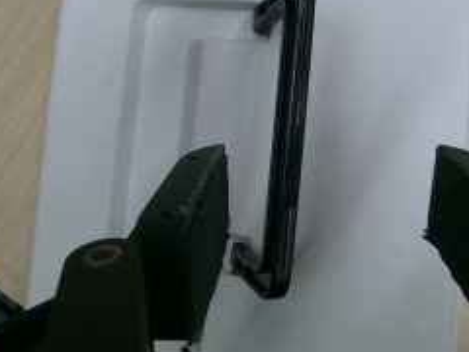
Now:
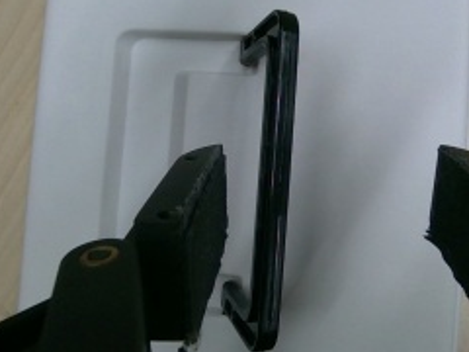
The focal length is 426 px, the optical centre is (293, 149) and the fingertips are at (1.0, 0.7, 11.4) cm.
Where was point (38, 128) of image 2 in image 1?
[52, 100]
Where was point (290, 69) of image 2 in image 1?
[306, 31]
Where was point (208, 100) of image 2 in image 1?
[221, 68]
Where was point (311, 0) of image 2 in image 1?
out of view
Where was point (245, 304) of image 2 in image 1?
[256, 259]
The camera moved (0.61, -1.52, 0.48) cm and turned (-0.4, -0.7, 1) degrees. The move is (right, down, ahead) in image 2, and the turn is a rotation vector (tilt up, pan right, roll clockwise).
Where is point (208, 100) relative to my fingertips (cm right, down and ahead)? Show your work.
Match in image 1: (221, 68)
Lens distortion: small
Corrected for the turn = (221, 68) rotated by (0.4, 0.7, -1) degrees = (225, 66)
Parallax in y = 66 - 100 = -34 px
Pixels from centre = 66 - 149 = -83 px
Depth = (focal length × move down - pixels from centre × move ahead) / parallax = (426 × (-1.52) - (-83) × 0.48) / (-34) = (-647.52 - (-39.84)) / (-34) = -607.68 / (-34) = 17.9 cm
Right of the camera = (x - centre x) × depth / focal length = (208 - 293) × 17.9 / 426 = -3.6 cm
Down from the camera = (y - centre y) × depth / focal length = (100 - 149) × 17.9 / 426 = -2.1 cm
Offset = (right, down, depth) - fingertips = (-3.6, -2.1, 17.9) - (1.0, 0.7, 11.4) = (-4.6, -2.8, 6.5) cm
Between the fingers? no
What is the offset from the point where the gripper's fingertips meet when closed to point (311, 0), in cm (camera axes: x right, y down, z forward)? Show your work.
Match in image 1: out of view, so can't triangulate
Estimated depth ≈ 16.9 cm
Right of the camera = (x - centre x) × depth / focal length = (311 - 293) × 16.9 / 426 = 0.7 cm
Down from the camera = (y - centre y) × depth / focal length = (0 - 149) × 16.9 / 426 = -5.9 cm
Offset = (right, down, depth) - fingertips = (0.7, -5.9, 16.9) - (1.0, 0.7, 11.4) = (-0.3, -6.6, 5.5) cm
Between the fingers? no
